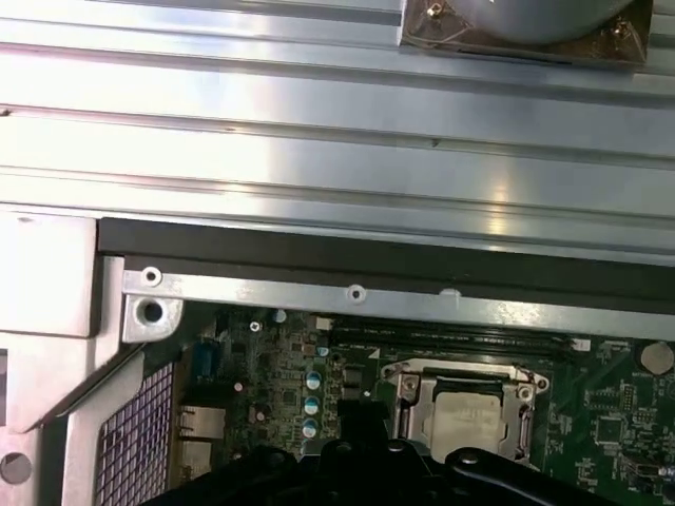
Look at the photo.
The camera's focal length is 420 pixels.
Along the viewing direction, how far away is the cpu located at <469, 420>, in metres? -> ~0.248m
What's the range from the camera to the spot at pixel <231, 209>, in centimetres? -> ~27.8cm
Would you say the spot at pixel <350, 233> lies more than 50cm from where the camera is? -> No
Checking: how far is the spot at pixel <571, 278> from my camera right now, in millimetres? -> ~102mm
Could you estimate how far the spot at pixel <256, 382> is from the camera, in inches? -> ~10.0in
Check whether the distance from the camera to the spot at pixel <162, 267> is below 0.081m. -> No
